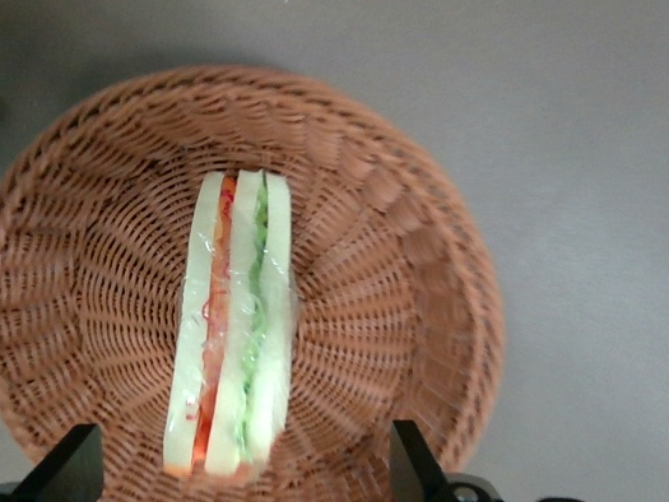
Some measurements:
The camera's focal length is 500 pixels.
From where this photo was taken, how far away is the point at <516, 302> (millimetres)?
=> 309
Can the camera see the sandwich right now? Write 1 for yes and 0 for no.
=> 1
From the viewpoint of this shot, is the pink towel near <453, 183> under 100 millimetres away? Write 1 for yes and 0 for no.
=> Pink towel not visible
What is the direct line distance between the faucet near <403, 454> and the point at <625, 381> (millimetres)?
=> Faucet not found
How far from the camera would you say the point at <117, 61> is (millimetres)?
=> 288
